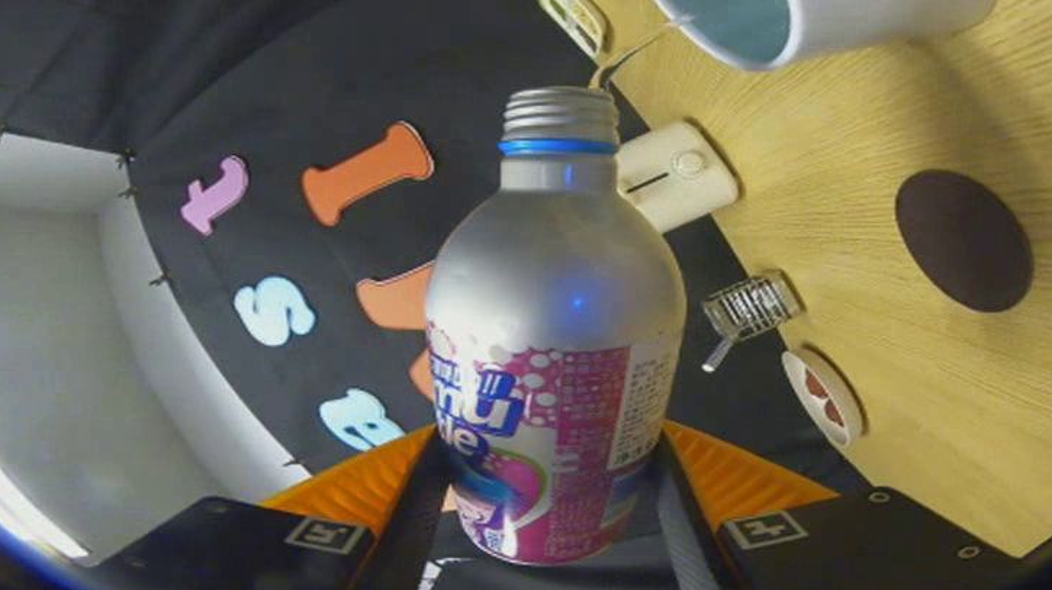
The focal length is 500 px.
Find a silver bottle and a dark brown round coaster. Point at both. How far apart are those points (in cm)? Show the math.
Silver bottle: at (555, 303), depth: about 9.5 cm
Dark brown round coaster: at (948, 231), depth: about 14.9 cm
Difference across the image: about 17.6 cm
Depth difference = 14.9 - 9.5 = 5.4 cm
Straight-line distance = sqrt(difference across the image^2 + depth difference^2) = sqrt(17.6^2 + 5.4^2) = 18.4 cm
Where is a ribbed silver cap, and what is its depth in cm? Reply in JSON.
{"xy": [560, 110], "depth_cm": 10.0}
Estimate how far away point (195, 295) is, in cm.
108.0
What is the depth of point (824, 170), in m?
0.253
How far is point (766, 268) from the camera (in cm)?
51.4
